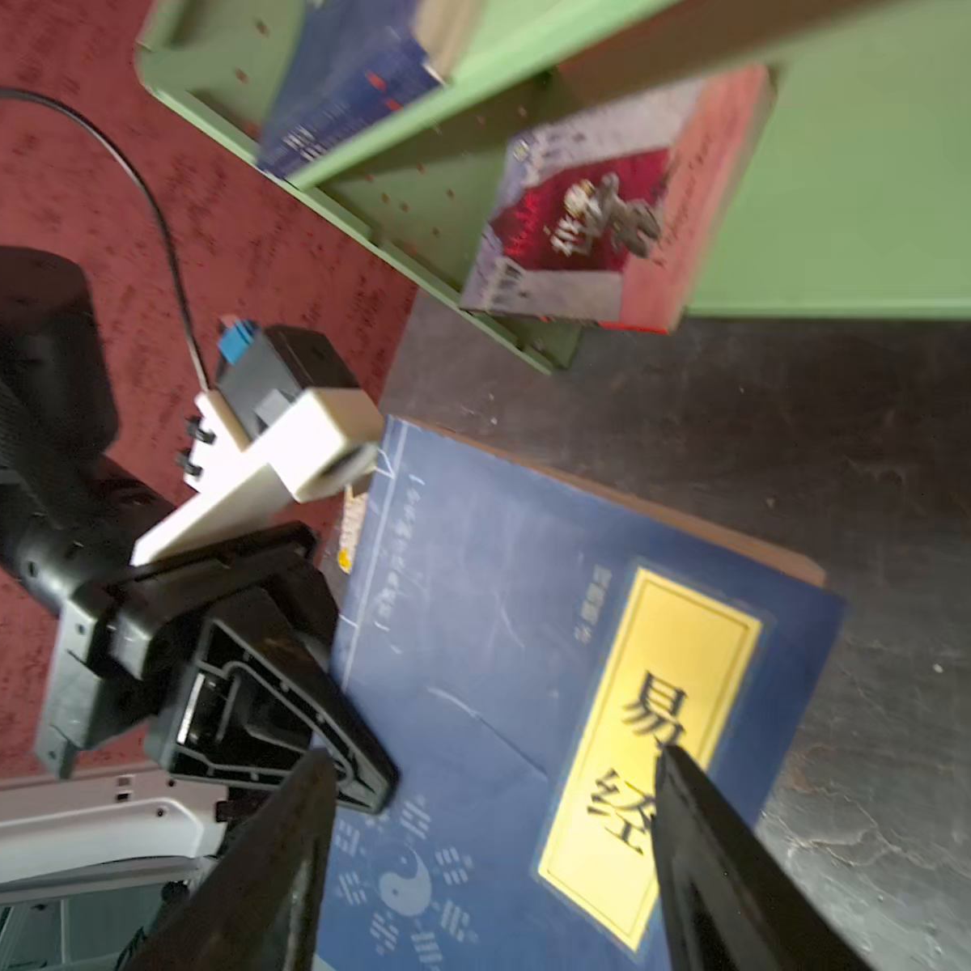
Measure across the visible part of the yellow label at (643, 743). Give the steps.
True size: about 9.0 cm
Edges: (580, 906), (702, 593)
Size in the image = sqrt((702 - 580)^2 + (906 - 593)^2) = 336 px
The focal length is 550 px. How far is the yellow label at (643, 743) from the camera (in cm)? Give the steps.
Depth = focal length * true size / size in the image = 550 * 9.0 / 336 = 14.7 cm
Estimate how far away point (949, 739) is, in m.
0.25
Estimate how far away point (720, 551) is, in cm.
13.0
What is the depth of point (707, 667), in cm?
13.1
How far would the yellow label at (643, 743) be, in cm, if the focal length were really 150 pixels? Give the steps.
Depth = focal length * true size / size in the image = 150 * 9.0 / 336 = 4.0 cm
